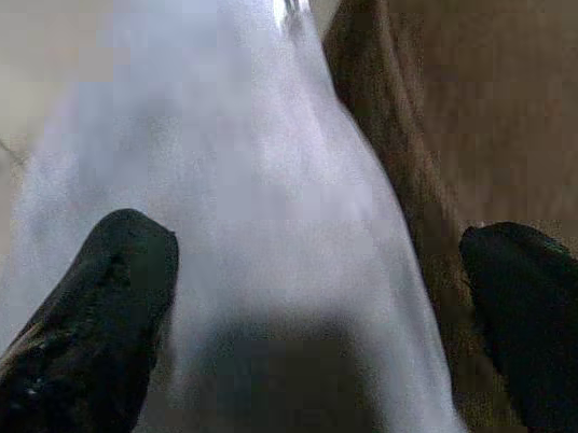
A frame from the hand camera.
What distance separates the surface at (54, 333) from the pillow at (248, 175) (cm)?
~6.5 centimetres
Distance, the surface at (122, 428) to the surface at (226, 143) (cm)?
~7.6 centimetres
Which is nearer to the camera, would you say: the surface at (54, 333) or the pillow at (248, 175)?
the surface at (54, 333)
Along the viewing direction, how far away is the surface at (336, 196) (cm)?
~11.8 centimetres
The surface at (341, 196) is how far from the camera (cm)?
~11.8 centimetres
